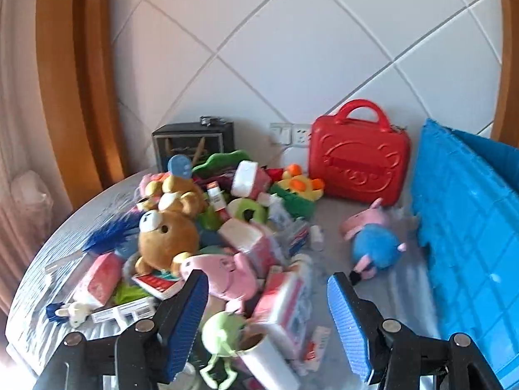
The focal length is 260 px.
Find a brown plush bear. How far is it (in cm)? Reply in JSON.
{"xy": [167, 237], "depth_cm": 39.2}
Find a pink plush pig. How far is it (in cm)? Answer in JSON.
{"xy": [232, 282], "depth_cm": 36.3}
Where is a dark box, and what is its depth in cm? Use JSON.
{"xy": [207, 137], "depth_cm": 78.9}
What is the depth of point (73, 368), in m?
0.049
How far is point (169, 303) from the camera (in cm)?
8.9
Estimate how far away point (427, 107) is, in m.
0.703
